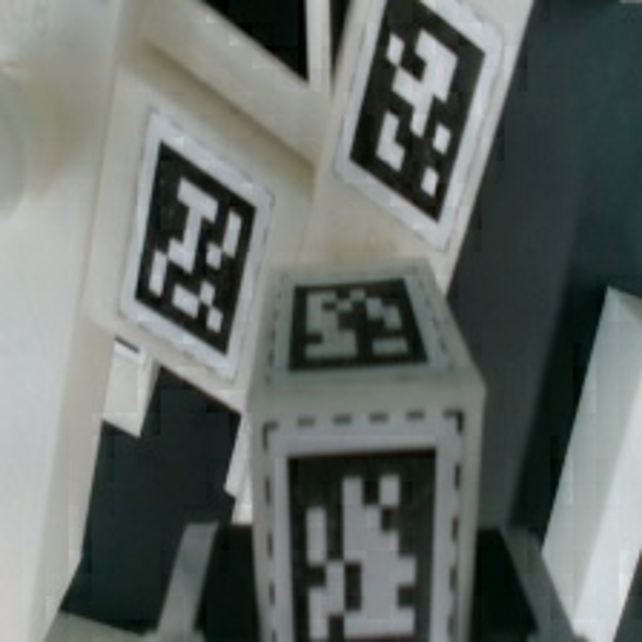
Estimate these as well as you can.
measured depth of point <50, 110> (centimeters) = 8.5
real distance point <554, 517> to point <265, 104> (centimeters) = 19.6
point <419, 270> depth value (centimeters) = 7.9
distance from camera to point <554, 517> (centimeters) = 22.3
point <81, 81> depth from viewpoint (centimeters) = 8.5
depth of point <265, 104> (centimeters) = 9.4
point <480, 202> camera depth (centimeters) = 19.3
